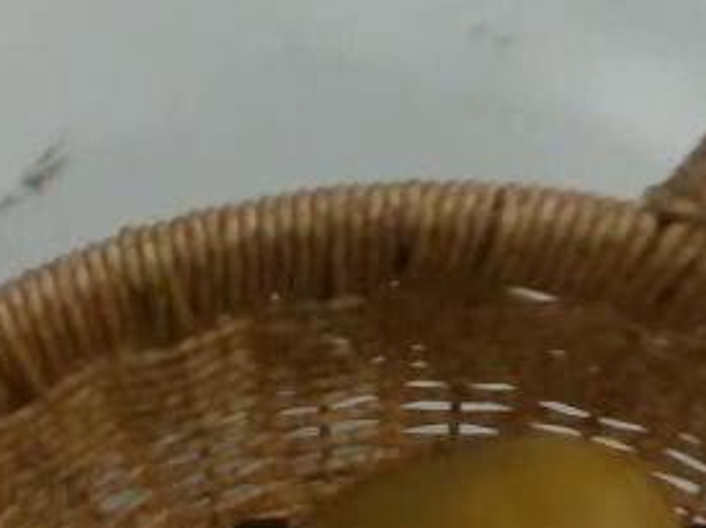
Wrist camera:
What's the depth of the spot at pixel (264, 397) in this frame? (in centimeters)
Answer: 26.7 cm
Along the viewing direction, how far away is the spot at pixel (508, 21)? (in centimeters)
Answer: 34.1 cm
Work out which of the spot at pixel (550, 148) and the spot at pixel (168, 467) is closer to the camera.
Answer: the spot at pixel (168, 467)
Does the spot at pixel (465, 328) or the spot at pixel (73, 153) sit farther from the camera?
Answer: the spot at pixel (73, 153)
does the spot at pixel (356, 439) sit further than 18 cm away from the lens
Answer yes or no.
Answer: yes
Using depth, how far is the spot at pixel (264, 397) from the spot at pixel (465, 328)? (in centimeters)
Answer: 3.7 cm
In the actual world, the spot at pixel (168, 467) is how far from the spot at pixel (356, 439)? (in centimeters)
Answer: 3.3 cm
